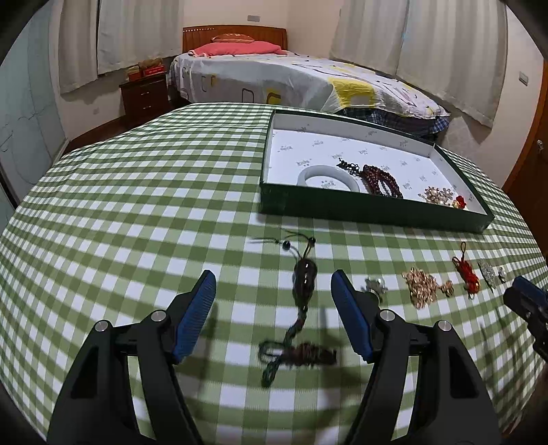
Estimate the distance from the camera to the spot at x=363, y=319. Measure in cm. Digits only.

7.4

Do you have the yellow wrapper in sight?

no

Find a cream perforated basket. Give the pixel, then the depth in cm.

cream perforated basket not found

